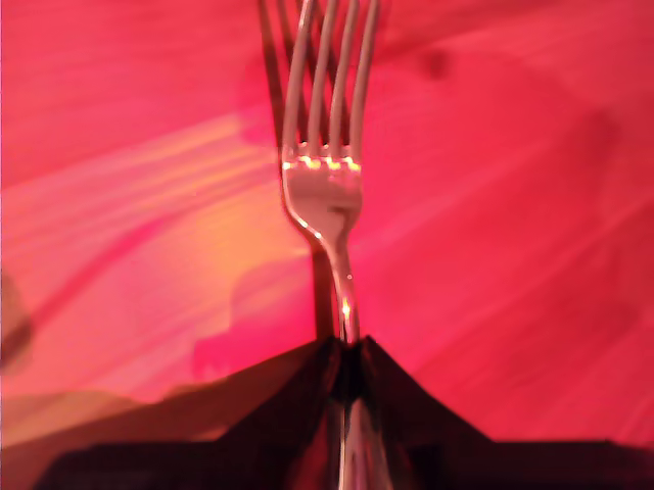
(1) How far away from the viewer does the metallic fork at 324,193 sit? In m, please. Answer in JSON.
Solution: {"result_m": 0.138}
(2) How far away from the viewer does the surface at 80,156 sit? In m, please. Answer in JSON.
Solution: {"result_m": 0.113}
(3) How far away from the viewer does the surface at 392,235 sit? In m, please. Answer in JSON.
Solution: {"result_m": 0.155}
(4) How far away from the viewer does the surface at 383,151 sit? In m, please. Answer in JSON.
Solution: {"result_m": 0.155}
